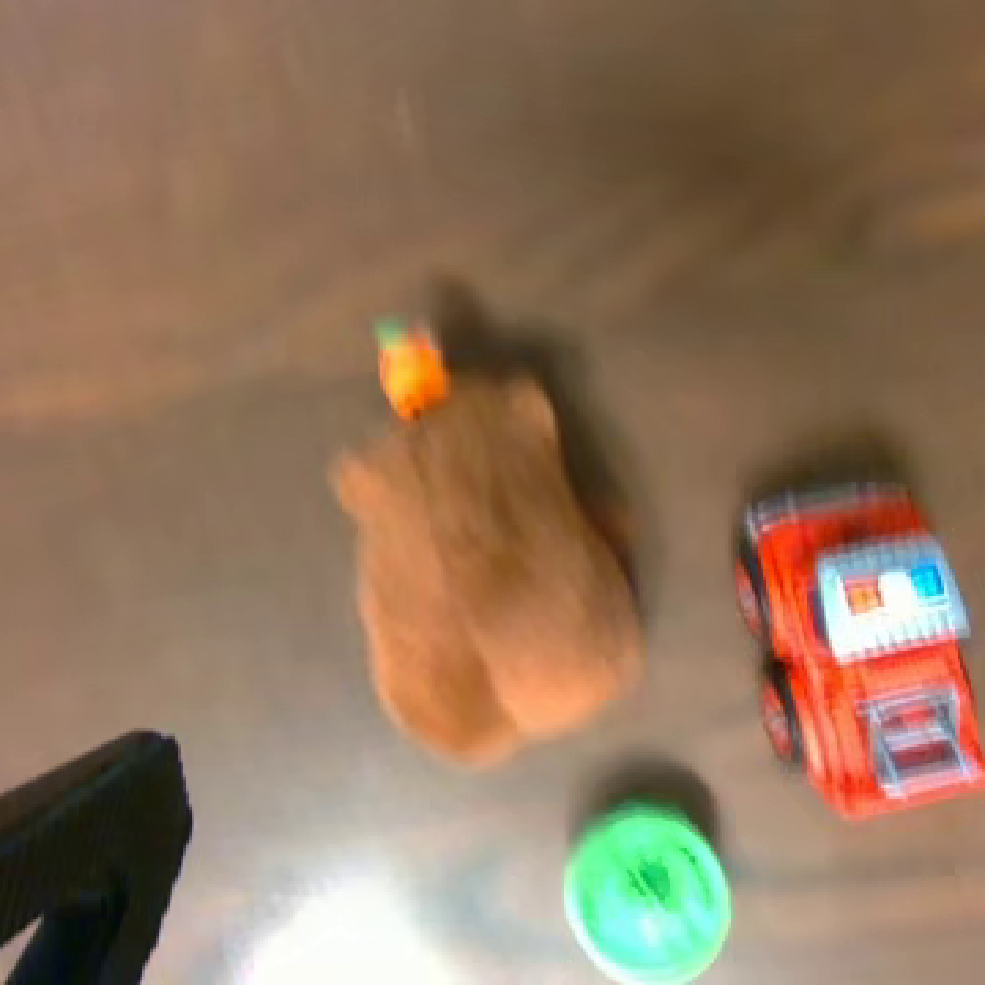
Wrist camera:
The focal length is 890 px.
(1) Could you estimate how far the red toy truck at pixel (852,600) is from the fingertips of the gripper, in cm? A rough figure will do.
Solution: ~17 cm.
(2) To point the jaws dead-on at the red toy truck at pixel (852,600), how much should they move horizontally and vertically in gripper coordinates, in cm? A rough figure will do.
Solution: Right: 7 cm / down: 6 cm.
